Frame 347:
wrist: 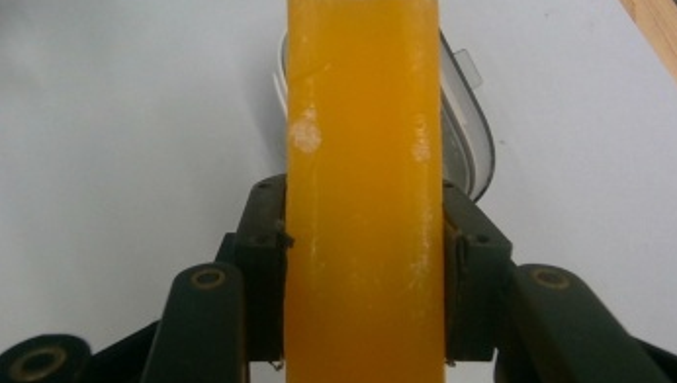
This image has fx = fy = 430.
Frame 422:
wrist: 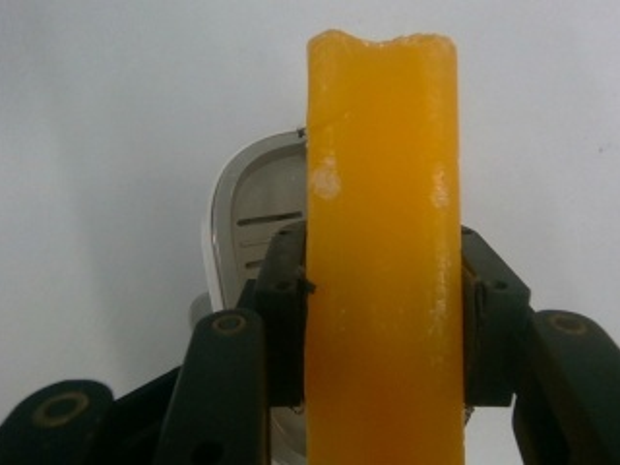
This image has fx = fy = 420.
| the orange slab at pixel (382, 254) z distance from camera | 0.08 meters |
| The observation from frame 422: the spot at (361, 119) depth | 0.08 meters |
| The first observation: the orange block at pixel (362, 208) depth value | 0.08 meters |
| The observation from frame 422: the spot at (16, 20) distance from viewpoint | 0.21 meters |
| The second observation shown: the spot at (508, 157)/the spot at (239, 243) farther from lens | The spot at (508, 157) |
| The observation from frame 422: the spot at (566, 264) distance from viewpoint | 0.20 meters |
